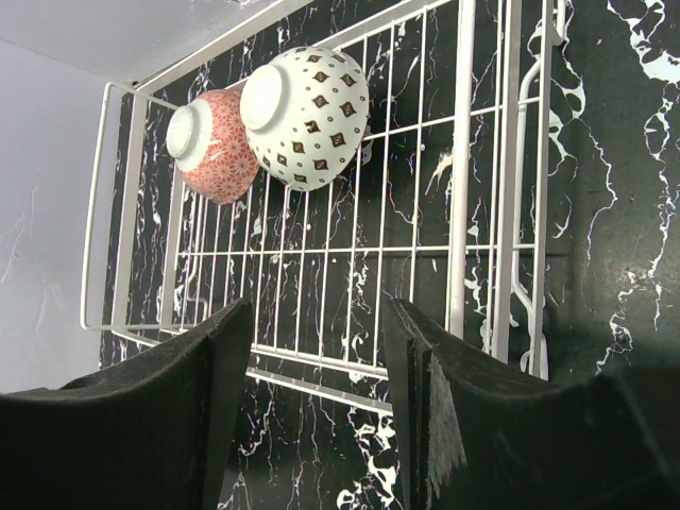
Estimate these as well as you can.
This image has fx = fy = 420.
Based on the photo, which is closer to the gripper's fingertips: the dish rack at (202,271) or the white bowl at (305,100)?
white bowl
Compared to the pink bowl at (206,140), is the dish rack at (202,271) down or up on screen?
down
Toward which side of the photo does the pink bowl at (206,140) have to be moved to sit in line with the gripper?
right
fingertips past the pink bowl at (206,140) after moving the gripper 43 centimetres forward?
Yep
